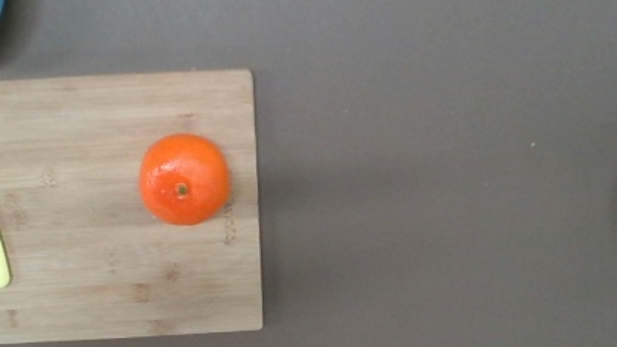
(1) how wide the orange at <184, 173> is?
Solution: approximately 7 centimetres
